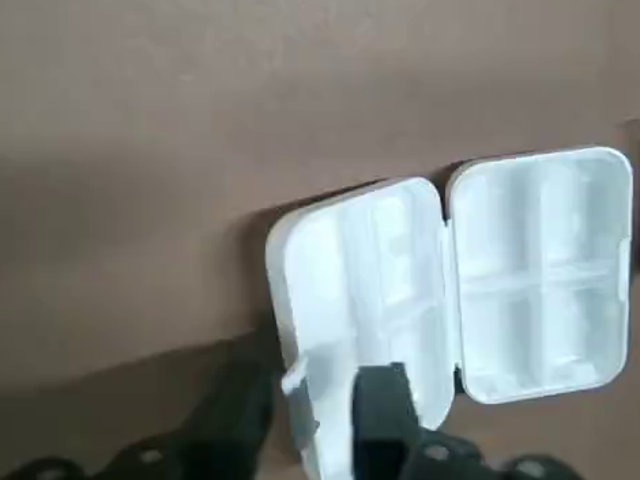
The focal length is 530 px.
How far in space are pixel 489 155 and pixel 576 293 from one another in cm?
7.1

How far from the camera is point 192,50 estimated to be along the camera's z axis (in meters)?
0.171

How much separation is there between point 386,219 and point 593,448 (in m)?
0.203

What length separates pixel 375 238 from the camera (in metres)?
0.192

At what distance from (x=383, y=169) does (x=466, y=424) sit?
0.134m

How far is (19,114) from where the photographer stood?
15.9 cm

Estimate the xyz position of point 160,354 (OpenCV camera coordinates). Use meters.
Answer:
(-0.057, 0.041, 0.191)

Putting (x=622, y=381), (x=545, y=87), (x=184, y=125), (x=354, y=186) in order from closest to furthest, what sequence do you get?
(x=184, y=125) < (x=354, y=186) < (x=545, y=87) < (x=622, y=381)

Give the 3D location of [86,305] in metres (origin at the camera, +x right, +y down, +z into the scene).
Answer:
(-0.077, 0.022, 0.178)

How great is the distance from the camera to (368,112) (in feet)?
0.646

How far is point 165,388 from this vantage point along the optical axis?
195mm

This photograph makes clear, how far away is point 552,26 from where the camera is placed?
0.217 meters

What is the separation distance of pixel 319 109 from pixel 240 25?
0.128 ft

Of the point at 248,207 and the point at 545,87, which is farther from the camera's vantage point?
the point at 545,87

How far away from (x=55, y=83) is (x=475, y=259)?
6.42 inches

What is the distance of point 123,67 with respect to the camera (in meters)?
0.165

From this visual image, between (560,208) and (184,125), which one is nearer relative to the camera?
(184,125)

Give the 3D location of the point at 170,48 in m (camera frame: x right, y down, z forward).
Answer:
(-0.047, -0.061, 0.168)

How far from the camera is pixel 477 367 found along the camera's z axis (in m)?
0.228

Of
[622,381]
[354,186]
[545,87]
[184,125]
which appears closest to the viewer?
[184,125]

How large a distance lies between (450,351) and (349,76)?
4.71 inches

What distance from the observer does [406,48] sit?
0.196 m

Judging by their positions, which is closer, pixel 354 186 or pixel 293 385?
pixel 293 385
